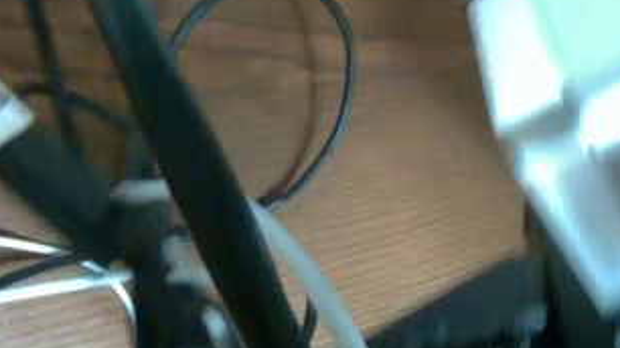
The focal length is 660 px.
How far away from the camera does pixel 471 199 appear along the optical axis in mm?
403

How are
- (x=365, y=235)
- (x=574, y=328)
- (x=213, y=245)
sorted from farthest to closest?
(x=365, y=235)
(x=574, y=328)
(x=213, y=245)

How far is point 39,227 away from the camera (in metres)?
0.278

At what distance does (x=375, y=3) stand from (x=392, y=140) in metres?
0.078

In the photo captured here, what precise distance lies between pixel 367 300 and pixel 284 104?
11.3 centimetres

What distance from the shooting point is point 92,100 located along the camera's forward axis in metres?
0.295

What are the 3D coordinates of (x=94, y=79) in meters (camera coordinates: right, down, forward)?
(-0.090, -0.039, 0.296)

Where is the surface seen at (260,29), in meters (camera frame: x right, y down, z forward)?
(-0.023, -0.071, 0.341)

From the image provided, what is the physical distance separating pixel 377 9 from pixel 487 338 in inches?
11.32

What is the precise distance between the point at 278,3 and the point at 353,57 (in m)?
0.049

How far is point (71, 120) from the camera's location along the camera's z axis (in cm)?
28.9

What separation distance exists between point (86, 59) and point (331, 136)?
4.85 inches

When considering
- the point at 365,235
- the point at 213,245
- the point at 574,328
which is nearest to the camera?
the point at 213,245

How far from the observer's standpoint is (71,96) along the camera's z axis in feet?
0.953

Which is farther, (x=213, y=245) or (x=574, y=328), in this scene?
(x=574, y=328)

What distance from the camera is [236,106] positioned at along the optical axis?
0.329 metres

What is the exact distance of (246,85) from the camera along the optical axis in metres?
0.333

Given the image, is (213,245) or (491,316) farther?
(491,316)

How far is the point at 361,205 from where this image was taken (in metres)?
0.359

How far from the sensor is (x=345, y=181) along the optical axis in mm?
356

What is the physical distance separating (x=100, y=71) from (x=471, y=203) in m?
0.224

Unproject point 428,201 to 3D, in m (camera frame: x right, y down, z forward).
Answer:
(0.070, 0.016, 0.385)
